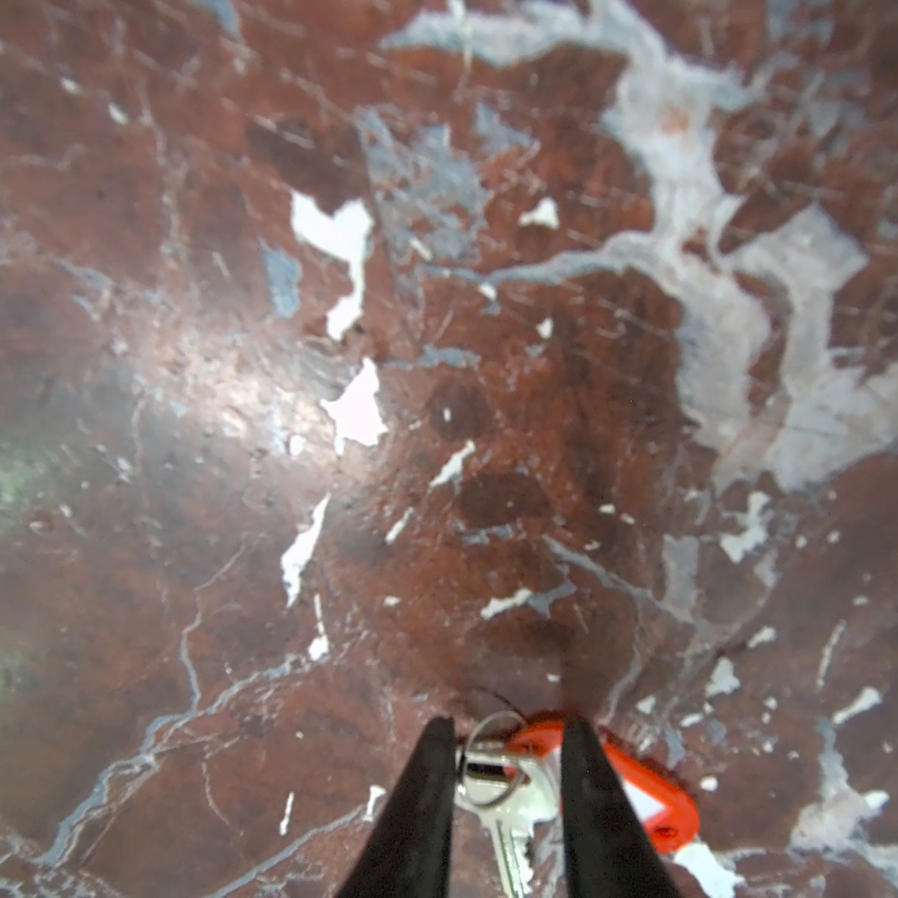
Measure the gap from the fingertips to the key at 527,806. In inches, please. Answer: 0.9 inches.
